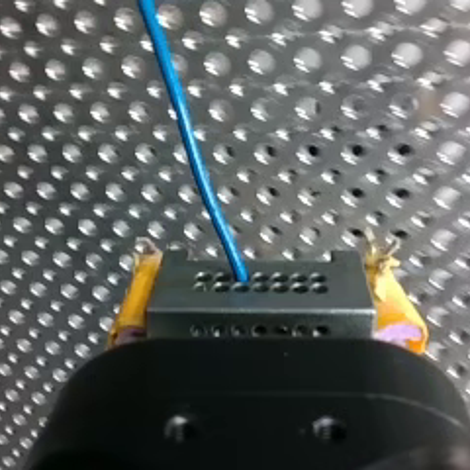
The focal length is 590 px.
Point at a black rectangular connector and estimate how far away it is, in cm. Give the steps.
Position in the image: (304, 298)
Endpoints: (151, 293), (369, 293)
Size in the image = 369 - 151 = 218 px
Real size ~ 4.1 cm
Distance = focal length * real size / size in the image = 590 * 4.1 / 218 = 11.1 cm
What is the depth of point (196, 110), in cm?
26.1
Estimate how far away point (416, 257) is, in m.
0.270
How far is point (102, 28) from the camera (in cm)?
25.3
